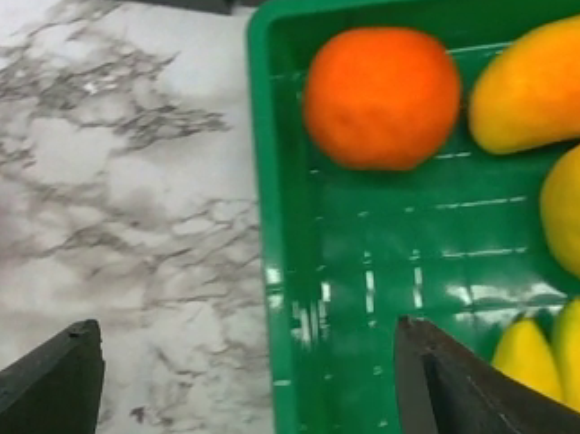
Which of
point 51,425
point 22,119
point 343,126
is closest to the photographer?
point 51,425

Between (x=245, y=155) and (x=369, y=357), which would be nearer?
(x=369, y=357)

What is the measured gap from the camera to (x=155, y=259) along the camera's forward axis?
40.3cm

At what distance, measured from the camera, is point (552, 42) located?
334mm

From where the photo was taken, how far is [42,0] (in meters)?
0.446

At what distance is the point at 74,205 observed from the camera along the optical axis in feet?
1.369

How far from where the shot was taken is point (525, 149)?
1.240 feet

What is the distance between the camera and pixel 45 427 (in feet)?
0.359

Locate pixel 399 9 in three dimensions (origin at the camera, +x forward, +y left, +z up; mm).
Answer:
(349, -53, 101)

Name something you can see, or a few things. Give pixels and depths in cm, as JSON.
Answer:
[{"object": "tray", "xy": [363, 296], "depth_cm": 37.7}]

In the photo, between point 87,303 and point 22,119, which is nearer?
point 87,303

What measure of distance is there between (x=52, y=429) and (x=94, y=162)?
32.3 centimetres

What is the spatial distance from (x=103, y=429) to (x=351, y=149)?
20.9 centimetres

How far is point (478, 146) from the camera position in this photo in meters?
0.382

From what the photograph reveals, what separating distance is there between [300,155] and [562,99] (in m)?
0.134

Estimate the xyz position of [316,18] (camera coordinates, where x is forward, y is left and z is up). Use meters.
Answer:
(0.351, -0.013, 0.098)

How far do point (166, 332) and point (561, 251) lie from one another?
21.3 centimetres

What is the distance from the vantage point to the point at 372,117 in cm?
32.5
